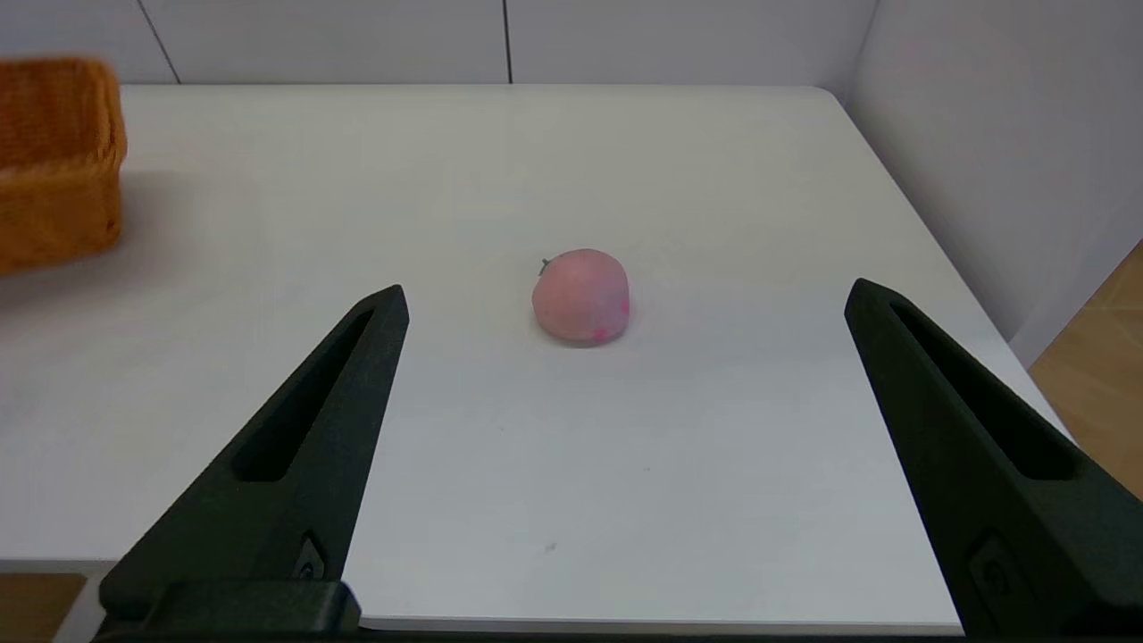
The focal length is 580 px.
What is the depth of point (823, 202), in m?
0.482
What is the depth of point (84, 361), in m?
0.369
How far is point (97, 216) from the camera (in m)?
0.431
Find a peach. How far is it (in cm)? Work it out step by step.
Position in the image: (581, 296)
Edge pixels: (531, 297), (630, 297)
Size in pixels = 630 - 531 = 99 px
Actual size: about 6.1 cm
Distance from the camera = focal length * actual size / size in pixels = 580 * 6.1 / 99 = 35.7 cm
